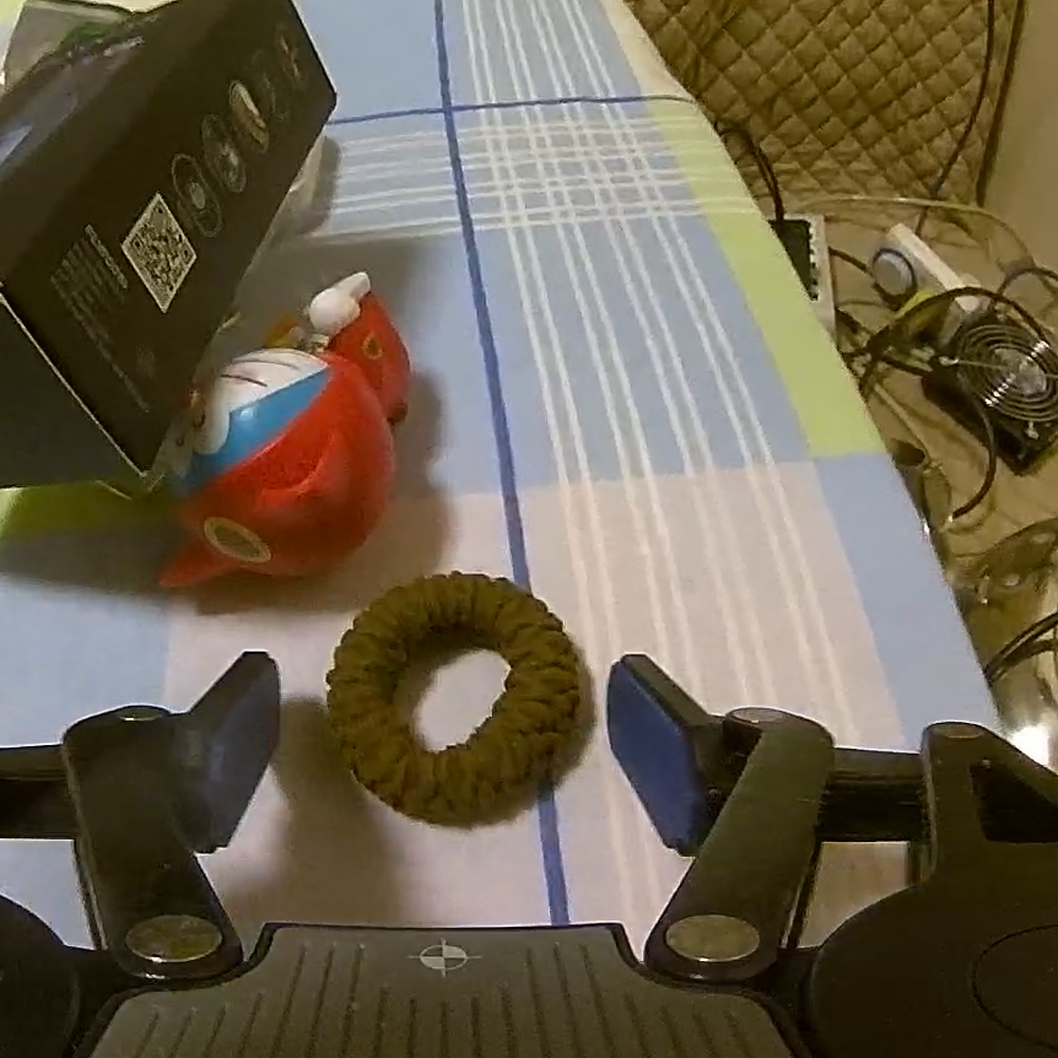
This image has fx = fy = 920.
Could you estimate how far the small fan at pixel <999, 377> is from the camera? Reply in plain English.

I'd estimate 0.604 m.

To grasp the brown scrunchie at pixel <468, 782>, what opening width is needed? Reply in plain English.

Around 0.046 m across.

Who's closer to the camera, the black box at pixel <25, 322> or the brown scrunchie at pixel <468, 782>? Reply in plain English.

The black box is nearer the lens.

